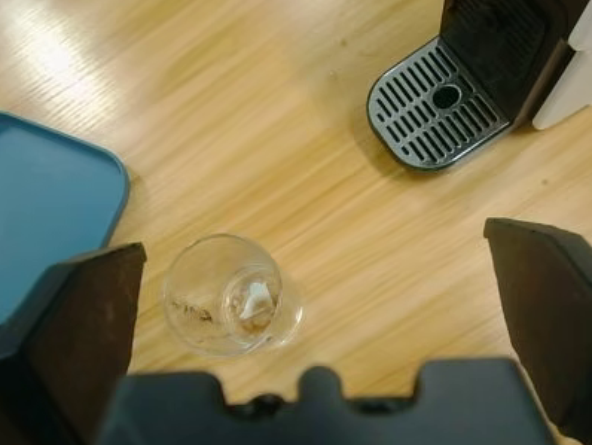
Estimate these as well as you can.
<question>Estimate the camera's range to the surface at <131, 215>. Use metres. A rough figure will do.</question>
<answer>0.37 m</answer>
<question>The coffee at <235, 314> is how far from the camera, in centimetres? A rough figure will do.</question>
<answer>33 cm</answer>
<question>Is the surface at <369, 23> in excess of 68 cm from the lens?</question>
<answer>No</answer>
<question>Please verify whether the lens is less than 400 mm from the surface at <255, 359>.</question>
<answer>Yes</answer>
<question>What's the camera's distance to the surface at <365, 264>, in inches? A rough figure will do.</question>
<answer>13 in</answer>
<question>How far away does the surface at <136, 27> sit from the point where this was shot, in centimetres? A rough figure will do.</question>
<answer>42 cm</answer>
